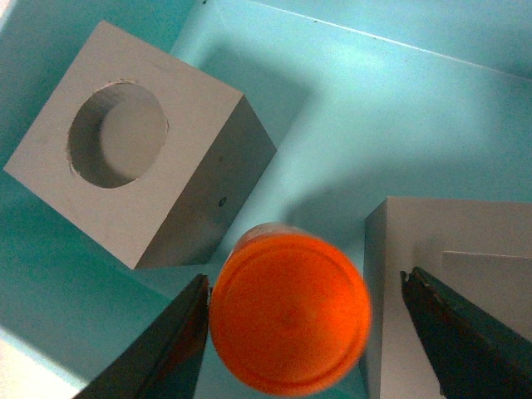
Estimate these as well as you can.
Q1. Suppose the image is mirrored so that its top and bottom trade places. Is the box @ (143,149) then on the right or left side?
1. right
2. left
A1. 2. left

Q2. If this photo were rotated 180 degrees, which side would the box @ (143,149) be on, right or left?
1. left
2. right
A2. 2. right

